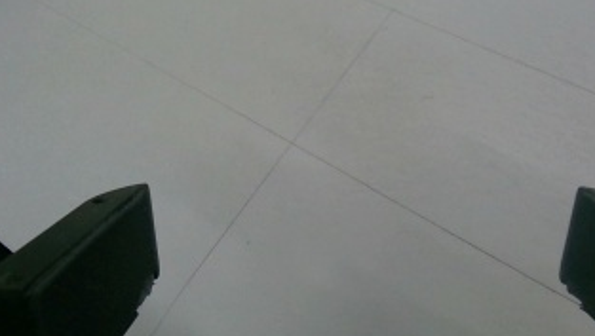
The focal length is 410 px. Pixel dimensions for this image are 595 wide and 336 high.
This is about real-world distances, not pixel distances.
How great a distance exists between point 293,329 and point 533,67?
0.533 feet

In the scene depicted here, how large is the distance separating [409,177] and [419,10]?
0.312 feet

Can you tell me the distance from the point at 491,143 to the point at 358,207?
6.6cm

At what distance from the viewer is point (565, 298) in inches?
5.91

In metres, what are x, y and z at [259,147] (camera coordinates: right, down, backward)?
(-0.017, -0.010, -0.195)

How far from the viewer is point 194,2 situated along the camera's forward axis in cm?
23.8

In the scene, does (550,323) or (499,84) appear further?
(499,84)

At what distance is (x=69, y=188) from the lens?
0.655 ft

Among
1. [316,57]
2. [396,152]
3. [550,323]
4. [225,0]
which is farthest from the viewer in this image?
[225,0]

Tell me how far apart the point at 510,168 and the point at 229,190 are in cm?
12.4

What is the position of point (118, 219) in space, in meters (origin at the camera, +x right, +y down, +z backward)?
(-0.034, 0.010, -0.080)

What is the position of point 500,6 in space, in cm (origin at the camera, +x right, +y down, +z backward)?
(10.5, -8.3, -20.9)

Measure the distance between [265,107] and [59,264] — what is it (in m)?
0.15

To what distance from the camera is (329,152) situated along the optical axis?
0.19 meters

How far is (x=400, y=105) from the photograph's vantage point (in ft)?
0.64

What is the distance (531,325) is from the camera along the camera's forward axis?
148mm

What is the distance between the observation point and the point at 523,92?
0.19 meters

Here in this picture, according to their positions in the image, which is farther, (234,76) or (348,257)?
(234,76)

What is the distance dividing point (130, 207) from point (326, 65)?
5.75 inches

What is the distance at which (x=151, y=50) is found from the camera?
0.23 meters

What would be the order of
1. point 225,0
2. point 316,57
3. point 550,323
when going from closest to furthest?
point 550,323 < point 316,57 < point 225,0

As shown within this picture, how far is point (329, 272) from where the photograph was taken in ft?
0.55
